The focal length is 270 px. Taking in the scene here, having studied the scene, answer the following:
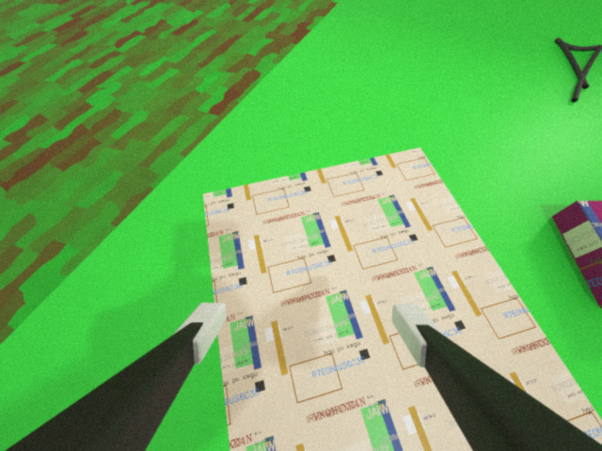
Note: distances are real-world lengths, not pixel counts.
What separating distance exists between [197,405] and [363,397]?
10.0 cm

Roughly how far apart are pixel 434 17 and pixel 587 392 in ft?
1.508

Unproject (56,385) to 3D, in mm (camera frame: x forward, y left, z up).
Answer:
(165, 152, -100)

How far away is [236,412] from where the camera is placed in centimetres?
15.7

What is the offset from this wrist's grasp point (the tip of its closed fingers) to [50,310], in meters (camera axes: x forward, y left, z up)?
(0.084, 0.180, -0.026)

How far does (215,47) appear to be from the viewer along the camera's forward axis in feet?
4.837

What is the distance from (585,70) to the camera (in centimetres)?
30.8

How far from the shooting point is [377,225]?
0.711ft

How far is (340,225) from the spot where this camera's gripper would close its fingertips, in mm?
123

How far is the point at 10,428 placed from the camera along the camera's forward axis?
0.506ft

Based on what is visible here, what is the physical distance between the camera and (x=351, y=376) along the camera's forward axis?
16.5cm

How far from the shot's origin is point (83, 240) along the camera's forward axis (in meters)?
0.900

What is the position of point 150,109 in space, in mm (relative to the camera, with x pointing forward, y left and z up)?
(1225, 693, 537)

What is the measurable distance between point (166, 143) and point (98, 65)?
0.765m

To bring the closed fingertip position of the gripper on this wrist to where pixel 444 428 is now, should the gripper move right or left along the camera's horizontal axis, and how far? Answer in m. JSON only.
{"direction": "right", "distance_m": 0.079}

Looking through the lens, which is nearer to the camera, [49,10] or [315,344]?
[315,344]

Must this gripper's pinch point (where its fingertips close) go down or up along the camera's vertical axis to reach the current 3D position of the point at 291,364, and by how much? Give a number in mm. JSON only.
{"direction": "down", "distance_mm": 54}

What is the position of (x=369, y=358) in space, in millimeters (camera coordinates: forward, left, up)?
(170, -44, -85)

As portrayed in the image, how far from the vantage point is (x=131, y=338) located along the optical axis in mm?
177

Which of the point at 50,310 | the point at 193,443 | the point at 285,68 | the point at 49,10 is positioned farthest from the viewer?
the point at 49,10

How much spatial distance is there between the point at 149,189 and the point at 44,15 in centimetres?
172.3

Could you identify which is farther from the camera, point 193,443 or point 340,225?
point 340,225

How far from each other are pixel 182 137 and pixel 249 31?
895 millimetres

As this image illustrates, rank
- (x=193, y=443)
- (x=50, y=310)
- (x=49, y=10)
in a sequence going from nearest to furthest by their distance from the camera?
(x=193, y=443) → (x=50, y=310) → (x=49, y=10)

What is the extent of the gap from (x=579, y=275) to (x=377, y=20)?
15.44 inches

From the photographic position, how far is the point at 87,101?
125.9 centimetres
